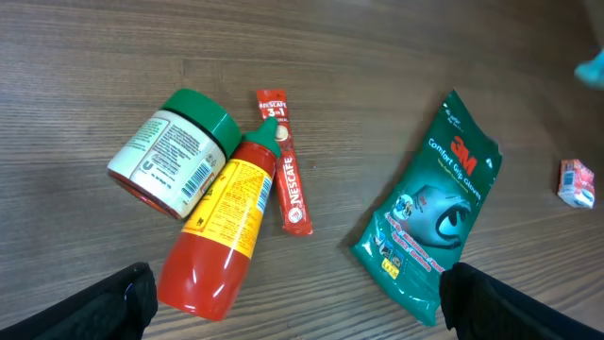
> Which edge of the photo, left or right, is the green lid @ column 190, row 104 farther from?
right
> Would an on-camera flash light the red sauce bottle @ column 204, row 270 more strongly than the red sachet @ column 271, row 97?
yes
